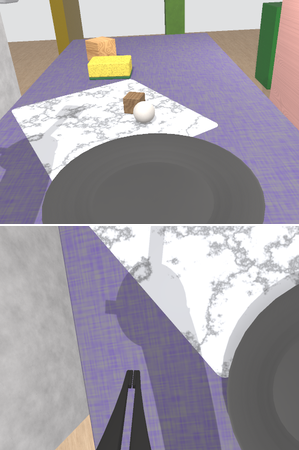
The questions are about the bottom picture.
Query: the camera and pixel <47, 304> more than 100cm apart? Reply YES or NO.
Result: NO.
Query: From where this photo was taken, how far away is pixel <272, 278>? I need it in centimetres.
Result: Roughly 19.2cm.
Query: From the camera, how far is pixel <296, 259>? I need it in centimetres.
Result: Roughly 18.9cm.
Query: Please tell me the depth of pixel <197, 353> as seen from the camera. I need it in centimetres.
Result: Roughly 20.4cm.
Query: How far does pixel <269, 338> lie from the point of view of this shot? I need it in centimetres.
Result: Roughly 18.3cm.
